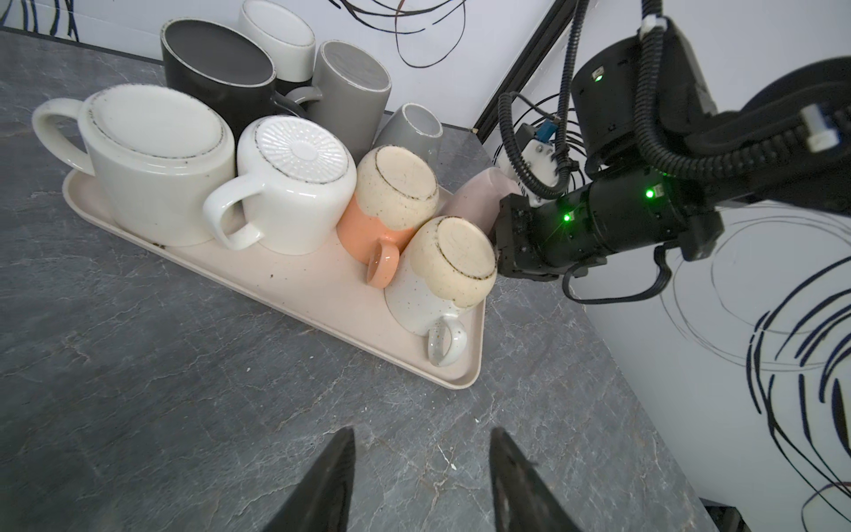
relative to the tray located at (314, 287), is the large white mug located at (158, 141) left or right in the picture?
Left.

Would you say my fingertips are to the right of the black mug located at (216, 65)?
Yep.

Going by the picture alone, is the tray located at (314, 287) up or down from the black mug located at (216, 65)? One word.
Down.

